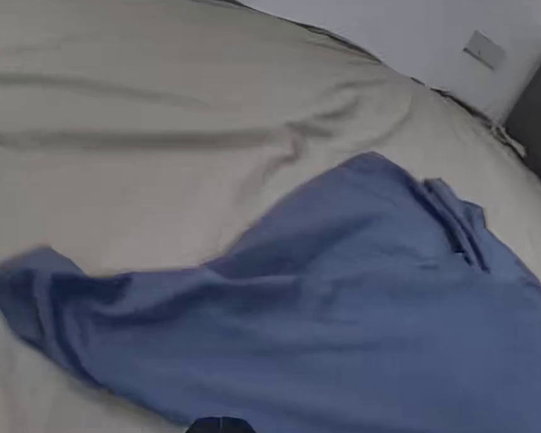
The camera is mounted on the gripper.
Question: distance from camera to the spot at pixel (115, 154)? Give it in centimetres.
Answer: 29.3 cm

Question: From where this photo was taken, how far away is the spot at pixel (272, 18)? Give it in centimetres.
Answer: 108.2 cm

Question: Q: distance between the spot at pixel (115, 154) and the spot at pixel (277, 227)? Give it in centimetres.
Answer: 15.5 cm

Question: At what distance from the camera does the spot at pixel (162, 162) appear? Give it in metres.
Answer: 0.308 m

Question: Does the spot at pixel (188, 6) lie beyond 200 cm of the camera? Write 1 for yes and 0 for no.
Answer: 0

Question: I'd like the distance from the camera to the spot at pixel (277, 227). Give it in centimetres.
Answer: 29.5 cm

